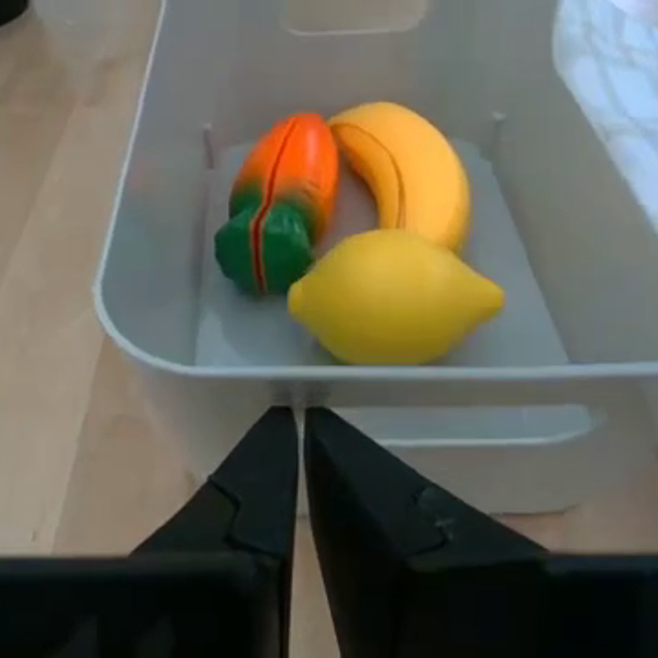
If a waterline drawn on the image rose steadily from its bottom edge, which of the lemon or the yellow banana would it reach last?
the yellow banana

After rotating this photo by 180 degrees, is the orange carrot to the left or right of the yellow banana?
right

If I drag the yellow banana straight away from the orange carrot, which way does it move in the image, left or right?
right

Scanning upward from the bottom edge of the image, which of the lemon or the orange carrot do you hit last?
the orange carrot

